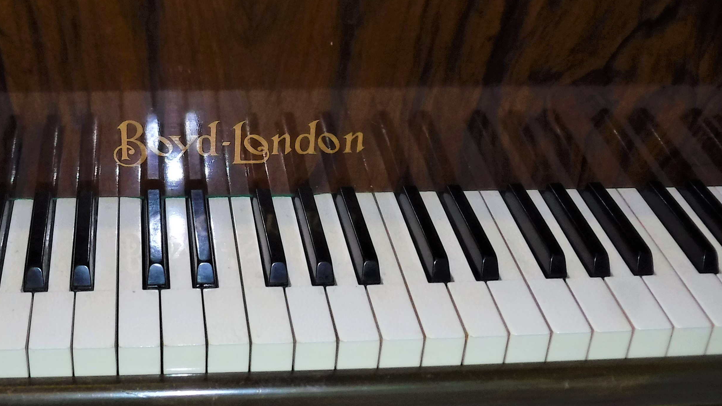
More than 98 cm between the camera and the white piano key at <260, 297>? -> No
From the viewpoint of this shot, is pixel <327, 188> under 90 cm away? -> Yes
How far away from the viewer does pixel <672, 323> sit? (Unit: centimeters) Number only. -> 57
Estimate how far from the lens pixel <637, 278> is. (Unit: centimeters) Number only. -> 59
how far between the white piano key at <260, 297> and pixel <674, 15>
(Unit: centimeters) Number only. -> 29
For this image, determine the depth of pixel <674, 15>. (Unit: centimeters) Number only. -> 58
